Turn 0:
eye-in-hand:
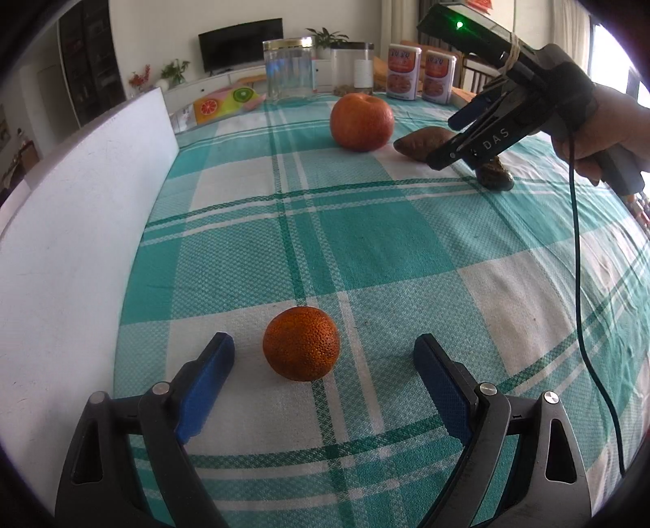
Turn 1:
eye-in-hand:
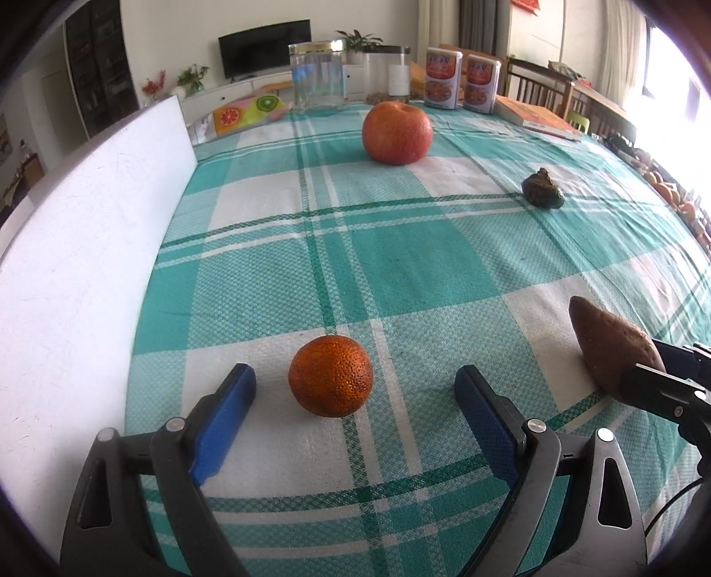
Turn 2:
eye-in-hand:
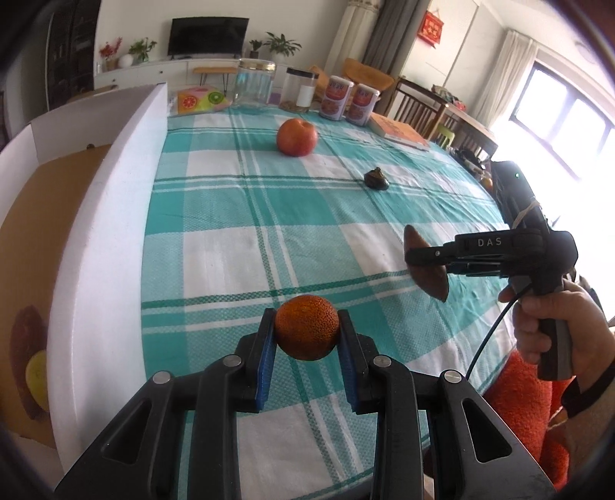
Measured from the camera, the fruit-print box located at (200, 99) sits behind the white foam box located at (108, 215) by 29.0 centimetres.
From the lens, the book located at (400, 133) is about 60.3 centimetres away.
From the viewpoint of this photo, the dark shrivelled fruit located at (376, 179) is 34.9 centimetres away.
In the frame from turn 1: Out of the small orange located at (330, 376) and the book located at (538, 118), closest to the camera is the small orange.
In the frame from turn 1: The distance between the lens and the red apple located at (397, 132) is 20.7 centimetres.
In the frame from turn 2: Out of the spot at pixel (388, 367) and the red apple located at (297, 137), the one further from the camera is the red apple located at (297, 137).
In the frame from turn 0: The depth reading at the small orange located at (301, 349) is 9.1 centimetres.
